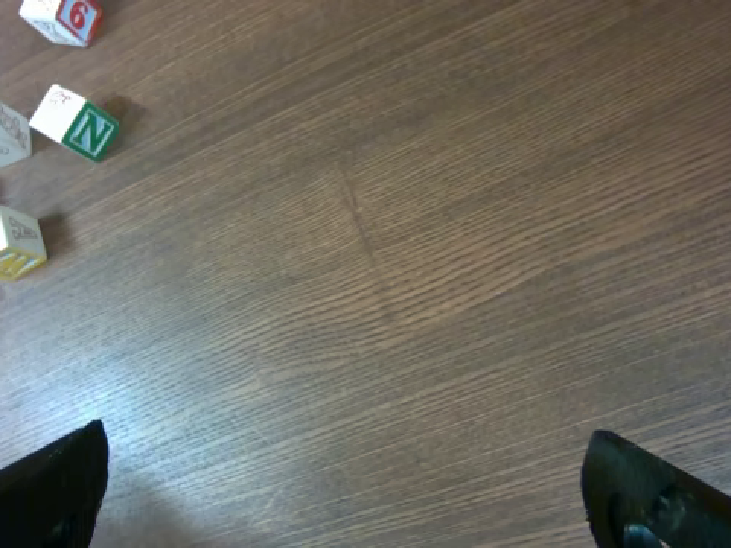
[request] Measure how far the topmost cube located at [67, 23] is from the gripper's fingertips. I need it in millimeters. Leave out the unit.
[reply] 350
[request] Report the distance the yellow-faced cube located at [3, 245] lies ahead of the fingertips along the gripper's heading. I need it in millimeters. Leave out the unit.
[reply] 185
[request] How far should the hand move laterally to line up with the yellow-faced cube located at [3, 245] in millimeters?
[reply] left 194
